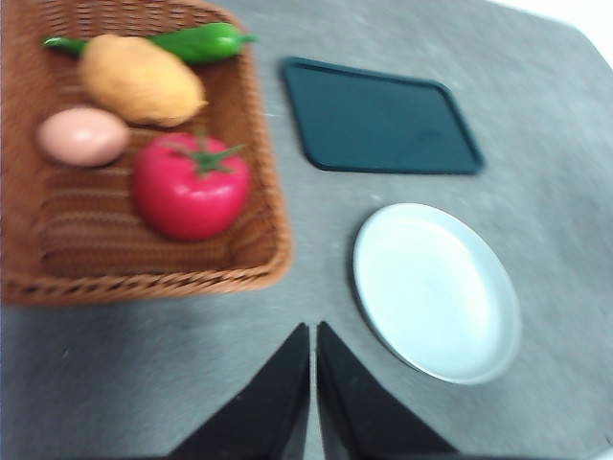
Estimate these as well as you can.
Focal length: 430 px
the spot at pixel column 397, row 348 or the spot at pixel column 34, row 282 nearer to camera
Tell me briefly.
That would be the spot at pixel column 34, row 282.

How far does the spot at pixel column 555, row 437 lie from the point of view of this shot? Tell me briefly.
It's 414 millimeters away.

Depth estimate for the spot at pixel column 469, row 123, please. Tell me briefly.
Depth: 633 millimeters.

What distance is the spot at pixel column 3, row 85 from the camera at? Tell me briefly.
Its depth is about 292 millimeters.

